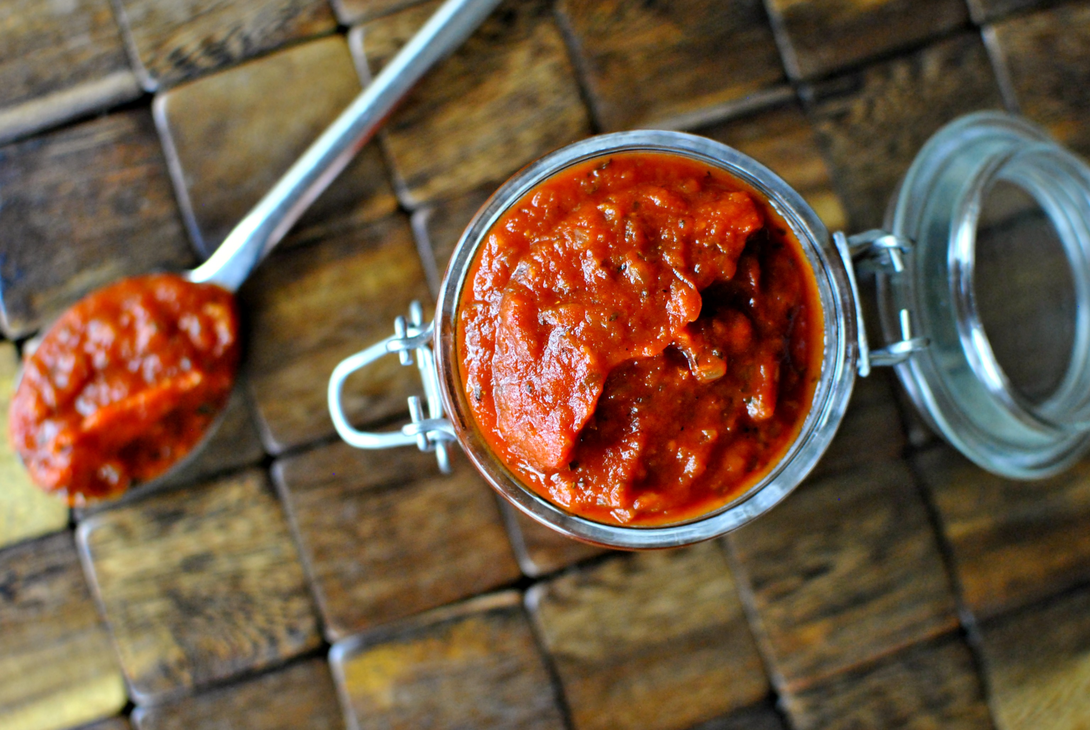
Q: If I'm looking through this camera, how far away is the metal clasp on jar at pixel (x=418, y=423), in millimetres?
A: 172 millimetres
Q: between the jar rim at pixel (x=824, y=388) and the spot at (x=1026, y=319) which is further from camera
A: The spot at (x=1026, y=319)
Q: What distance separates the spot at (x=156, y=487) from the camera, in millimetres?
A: 211 millimetres
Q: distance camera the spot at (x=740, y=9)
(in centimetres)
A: 21.3 centimetres
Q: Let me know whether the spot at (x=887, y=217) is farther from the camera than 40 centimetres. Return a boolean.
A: False
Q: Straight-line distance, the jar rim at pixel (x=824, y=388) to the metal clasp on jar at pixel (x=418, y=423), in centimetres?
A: 7.2 centimetres
